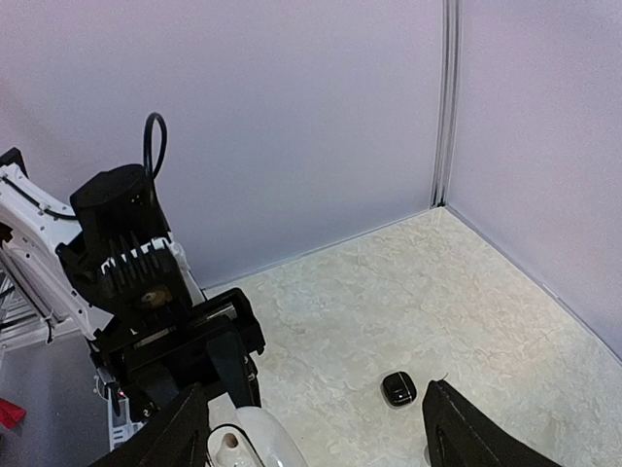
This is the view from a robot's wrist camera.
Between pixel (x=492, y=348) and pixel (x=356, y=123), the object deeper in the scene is pixel (x=356, y=123).
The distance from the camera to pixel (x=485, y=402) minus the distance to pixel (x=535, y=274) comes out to -190 mm.
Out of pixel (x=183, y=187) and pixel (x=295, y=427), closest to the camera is pixel (x=295, y=427).
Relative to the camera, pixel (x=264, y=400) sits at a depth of 460 mm.
